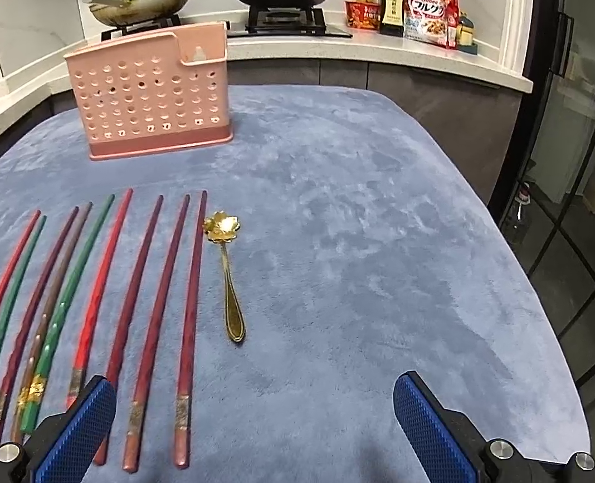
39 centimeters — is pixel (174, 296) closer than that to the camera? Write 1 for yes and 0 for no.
1
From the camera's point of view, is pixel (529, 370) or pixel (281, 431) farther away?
pixel (529, 370)
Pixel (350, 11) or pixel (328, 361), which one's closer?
pixel (328, 361)
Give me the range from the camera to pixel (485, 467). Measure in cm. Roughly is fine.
6
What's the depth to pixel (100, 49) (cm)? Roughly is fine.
29
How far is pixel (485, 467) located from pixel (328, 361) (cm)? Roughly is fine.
14
